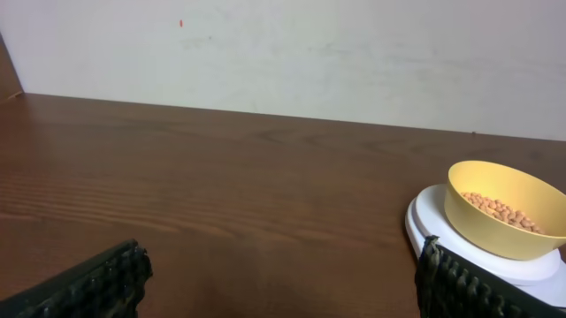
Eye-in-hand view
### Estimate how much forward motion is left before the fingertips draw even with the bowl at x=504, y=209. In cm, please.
about 19.6 centimetres

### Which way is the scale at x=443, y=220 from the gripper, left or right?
right

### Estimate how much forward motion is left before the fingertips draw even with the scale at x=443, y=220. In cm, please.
about 18.1 centimetres

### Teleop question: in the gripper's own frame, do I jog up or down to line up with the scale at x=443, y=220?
down

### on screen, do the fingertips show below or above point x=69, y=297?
above

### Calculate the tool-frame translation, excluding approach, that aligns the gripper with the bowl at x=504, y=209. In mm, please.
right: 250 millimetres, down: 122 millimetres

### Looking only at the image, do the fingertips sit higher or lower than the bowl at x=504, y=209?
lower

